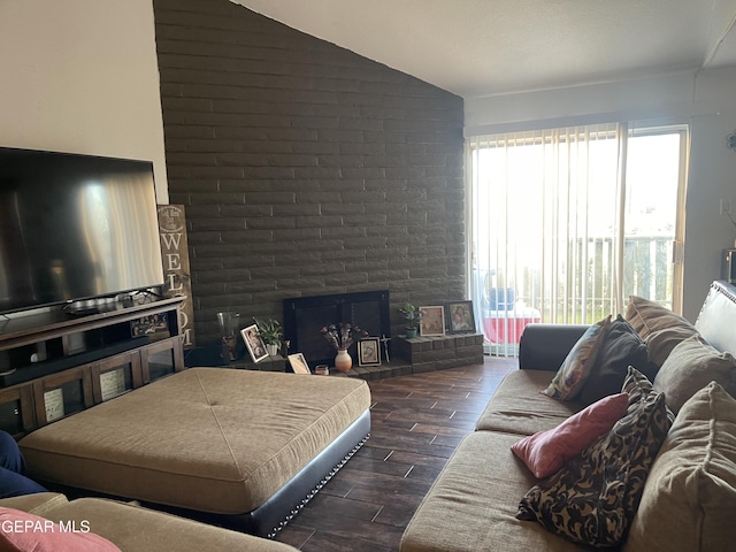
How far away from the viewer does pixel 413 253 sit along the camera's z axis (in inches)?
183

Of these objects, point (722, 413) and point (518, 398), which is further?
point (518, 398)

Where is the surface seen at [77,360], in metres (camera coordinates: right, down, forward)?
(-1.47, 0.43, 2.61)

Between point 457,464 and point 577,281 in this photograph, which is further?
point 577,281

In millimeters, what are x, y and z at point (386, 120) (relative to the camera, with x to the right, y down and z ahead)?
(165, -1355, 4461)

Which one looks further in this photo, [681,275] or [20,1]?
[681,275]

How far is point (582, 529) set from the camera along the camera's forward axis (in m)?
1.32

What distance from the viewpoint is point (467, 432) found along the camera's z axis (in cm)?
309

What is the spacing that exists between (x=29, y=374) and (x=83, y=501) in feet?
3.17

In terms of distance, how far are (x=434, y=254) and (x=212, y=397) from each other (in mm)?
2614

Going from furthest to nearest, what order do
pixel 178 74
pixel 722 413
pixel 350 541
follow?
pixel 178 74 → pixel 350 541 → pixel 722 413

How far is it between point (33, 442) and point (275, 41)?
323cm

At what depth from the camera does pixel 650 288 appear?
443 cm

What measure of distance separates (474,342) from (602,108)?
225cm

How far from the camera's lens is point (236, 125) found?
399cm

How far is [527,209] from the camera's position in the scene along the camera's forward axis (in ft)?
15.3

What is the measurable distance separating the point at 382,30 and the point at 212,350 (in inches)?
108

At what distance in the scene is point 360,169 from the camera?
4418 millimetres

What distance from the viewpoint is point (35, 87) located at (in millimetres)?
2893

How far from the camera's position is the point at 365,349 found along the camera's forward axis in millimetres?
4363

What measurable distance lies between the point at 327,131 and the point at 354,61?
634 mm

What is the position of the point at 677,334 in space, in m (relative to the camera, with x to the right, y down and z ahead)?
(1.35, 0.25, 2.24)

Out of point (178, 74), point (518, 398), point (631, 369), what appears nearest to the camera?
point (631, 369)
